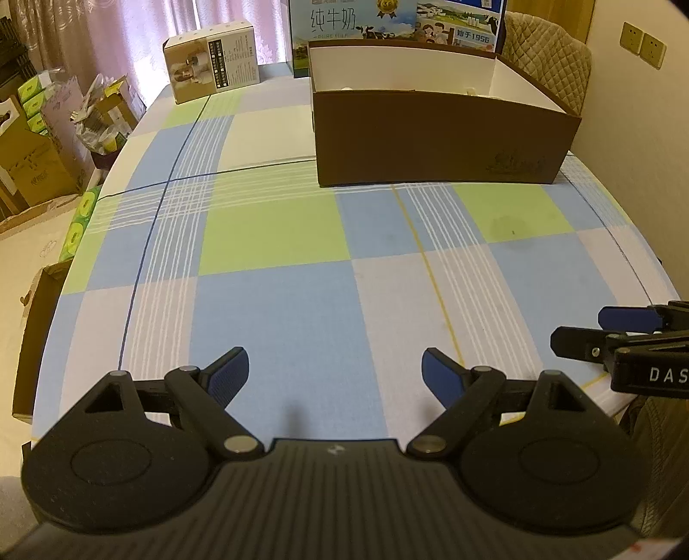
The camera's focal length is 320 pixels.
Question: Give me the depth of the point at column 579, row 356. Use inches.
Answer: 5.7 inches

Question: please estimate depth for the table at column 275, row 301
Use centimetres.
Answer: 27.5 centimetres

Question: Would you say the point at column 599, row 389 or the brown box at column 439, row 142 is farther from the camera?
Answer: The brown box at column 439, row 142

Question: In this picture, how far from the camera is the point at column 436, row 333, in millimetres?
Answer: 254 millimetres

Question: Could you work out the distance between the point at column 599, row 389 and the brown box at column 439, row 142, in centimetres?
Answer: 30.6 centimetres

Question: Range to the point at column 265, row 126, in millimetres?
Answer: 461 millimetres

